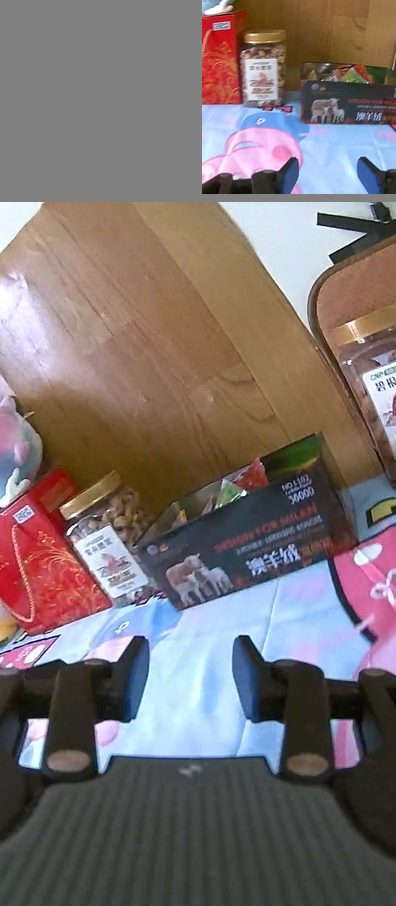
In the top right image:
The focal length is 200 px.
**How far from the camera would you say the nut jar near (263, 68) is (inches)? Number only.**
14.8

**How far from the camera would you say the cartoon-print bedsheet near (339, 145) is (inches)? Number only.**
11.8

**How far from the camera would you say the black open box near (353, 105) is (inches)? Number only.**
13.3

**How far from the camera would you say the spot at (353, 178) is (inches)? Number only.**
9.5

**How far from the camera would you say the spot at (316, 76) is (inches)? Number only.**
15.7

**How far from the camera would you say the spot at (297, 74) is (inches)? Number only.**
20.3

